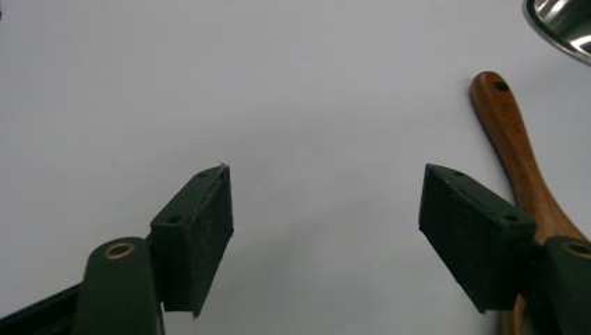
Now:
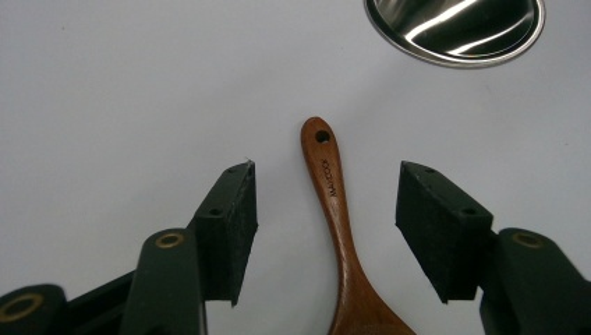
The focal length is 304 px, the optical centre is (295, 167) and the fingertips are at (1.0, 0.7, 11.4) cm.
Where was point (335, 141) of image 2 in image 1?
[511, 93]
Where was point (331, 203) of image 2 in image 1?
[514, 137]
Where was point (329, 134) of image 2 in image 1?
[507, 86]
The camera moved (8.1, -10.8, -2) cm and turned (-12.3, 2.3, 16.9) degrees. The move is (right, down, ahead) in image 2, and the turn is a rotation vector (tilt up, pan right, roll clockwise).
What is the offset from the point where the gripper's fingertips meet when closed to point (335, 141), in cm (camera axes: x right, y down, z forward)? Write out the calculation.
Match in image 1: (511, 93)
Lens distortion: small
Corrected for the turn = (511, 93) rotated by (12.3, -2.3, -16.9) degrees = (471, -42)
Parallax in y = -42 - 141 = -183 px
Pixels from centre = -42 - 167 = -209 px
Depth = (focal length · move down - pixels from centre · move ahead) / parallax = (304 · (-10.8) - (-209) · (-2)) / (-183) = (-3283.2 - 418) / (-183) = -3701.2 / (-183) = 20.2 cm
Right of the camera = (x - centre x) · depth / focal length = (335 - 295) · 20.2 / 304 = 2.7 cm
Down from the camera = (y - centre y) · depth / focal length = (141 - 167) · 20.2 / 304 = -1.7 cm
Offset = (right, down, depth) - fingertips = (2.7, -1.7, 20.2) - (1.0, 0.7, 11.4) = (1.7, -2.4, 8.8) cm
Between the fingers? no
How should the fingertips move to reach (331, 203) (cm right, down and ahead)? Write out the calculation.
Match in image 1: (514, 137)
Lens distortion: small
Corrected for the turn = (514, 137) rotated by (12.3, -2.3, -16.9) degrees = (482, 7)
Parallax in y = 7 - 203 = -196 px
Pixels from centre = 7 - 167 = -160 px
Depth = (focal length · move down - pixels from centre · move ahead) / parallax = (304 · (-10.8) - (-160) · (-2)) / (-196) = (-3283.2 - 320) / (-196) = -3603.2 / (-196) = 18.4 cm
Right of the camera = (x - centre x) · depth / focal length = (331 - 295) · 18.4 / 304 = 2.2 cm
Down from the camera = (y - centre y) · depth / focal length = (203 - 167) · 18.4 / 304 = 2.2 cm
Offset = (right, down, depth) - fingertips = (2.2, 2.2, 18.4) - (1.0, 0.7, 11.4) = (1.2, 1.5, 7.0) cm
Between the fingers? no
